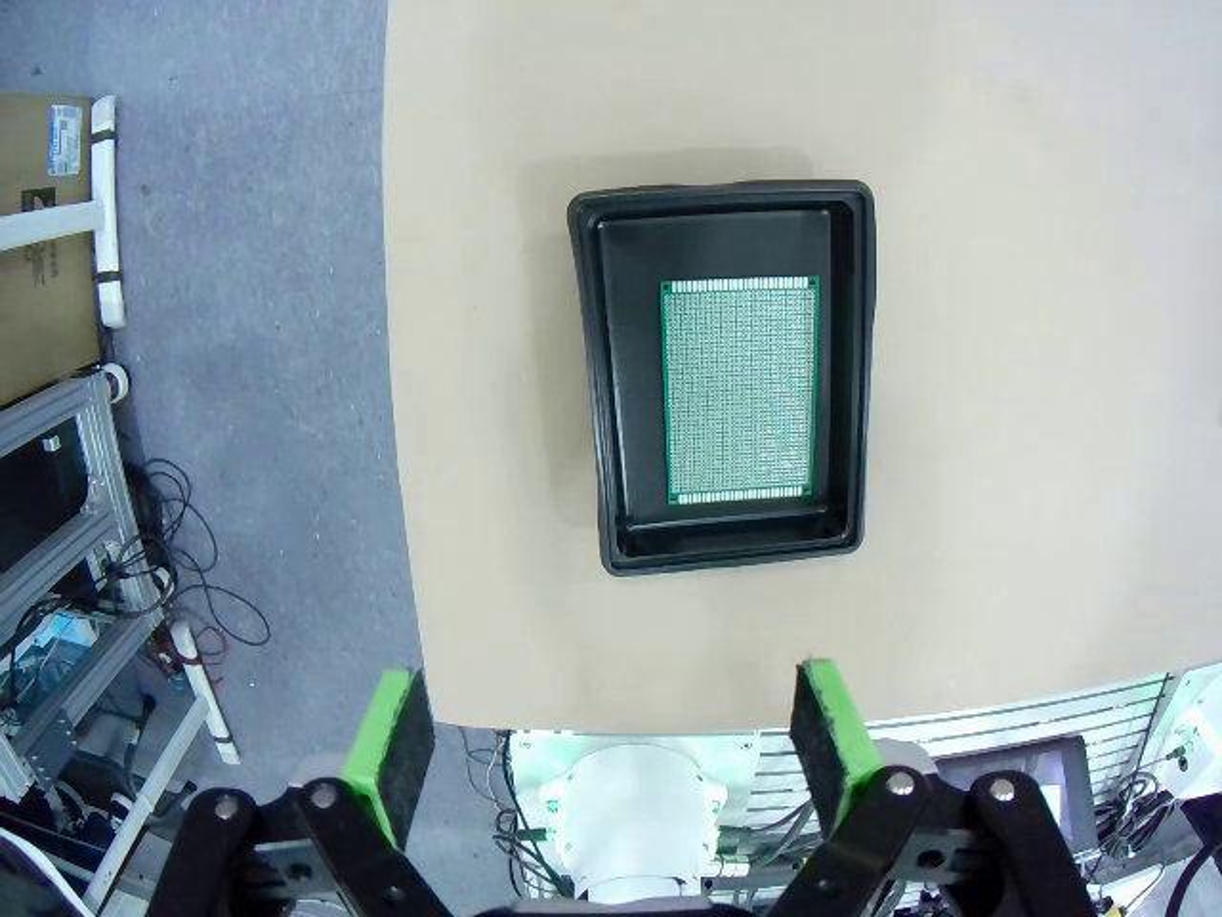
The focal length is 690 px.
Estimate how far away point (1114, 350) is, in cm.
33.9
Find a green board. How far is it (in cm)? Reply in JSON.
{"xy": [739, 335], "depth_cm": 33.8}
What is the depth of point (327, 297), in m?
1.20
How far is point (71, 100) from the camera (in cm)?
92.1
